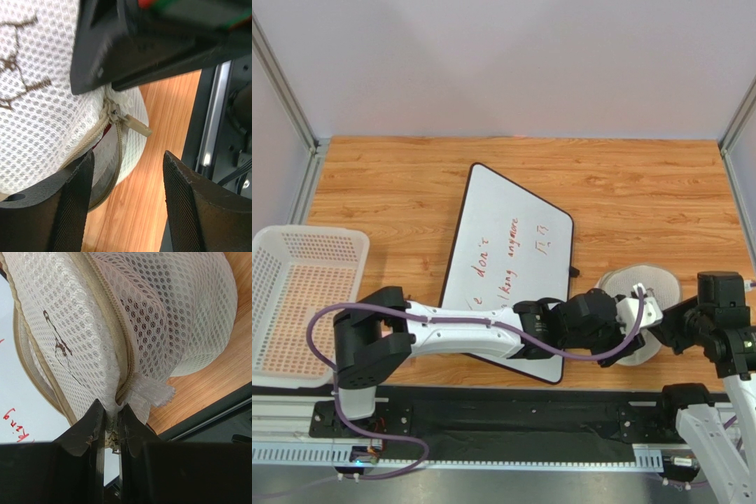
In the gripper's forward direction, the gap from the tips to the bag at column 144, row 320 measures 1.8 cm.
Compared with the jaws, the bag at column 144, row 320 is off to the right.
